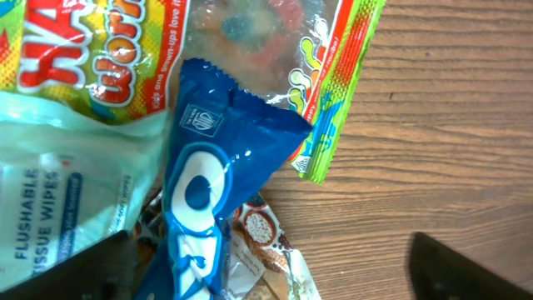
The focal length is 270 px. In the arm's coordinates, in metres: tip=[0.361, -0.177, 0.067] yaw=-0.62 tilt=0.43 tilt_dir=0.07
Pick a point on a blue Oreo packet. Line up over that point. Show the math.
Blue Oreo packet: at (236, 136)
Where the gripper would land: (225, 183)
Gap right in the picture ~ -0.005 m (measured parallel to the ground, though from here the point appears right of the landing spot)
Gap up in the picture ~ 0.037 m
Picture right, in the arm's axes = (cos(yaw), sin(yaw)) = (cos(-0.62), sin(-0.62)) = (0.814, -0.581)
Picture up, in the arm's axes = (-sin(yaw), cos(yaw)) = (0.581, 0.814)
Move = gap right * picture right + gap up * picture up = -0.005 * (0.814, -0.581) + 0.037 * (0.581, 0.814) = (0.017, 0.033) m
Goal = tip + move = (0.361, -0.177) + (0.017, 0.033) = (0.378, -0.144) m
Distance to move = sqrt(0.017**2 + 0.033**2) = 0.037 m
Lined up before moving (within 0.02 m)? 0.037 >= 0.02, so no
